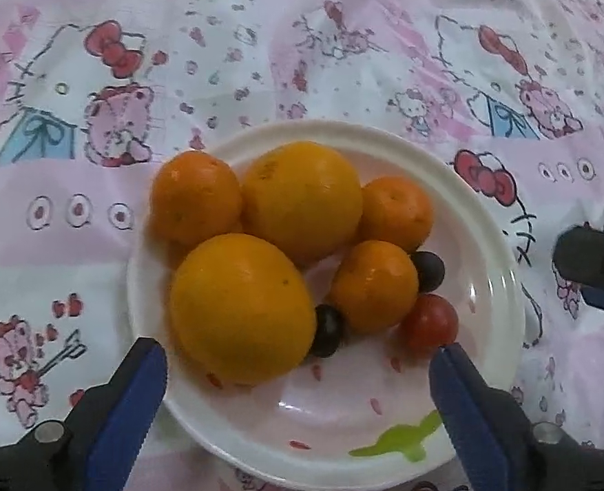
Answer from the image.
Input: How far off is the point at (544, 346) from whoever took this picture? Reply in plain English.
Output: Roughly 21.3 centimeters from the viewpoint.
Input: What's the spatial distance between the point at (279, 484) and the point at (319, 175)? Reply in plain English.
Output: The distance is about 13.6 centimeters.
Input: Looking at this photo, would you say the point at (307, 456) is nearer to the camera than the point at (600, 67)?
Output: Yes
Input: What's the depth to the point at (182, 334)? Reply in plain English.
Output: Roughly 16.2 centimeters.
